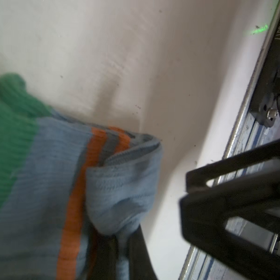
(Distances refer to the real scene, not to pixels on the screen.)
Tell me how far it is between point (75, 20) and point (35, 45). 2.0 cm
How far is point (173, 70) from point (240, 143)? 15.0 cm
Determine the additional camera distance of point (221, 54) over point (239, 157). 2.8 cm
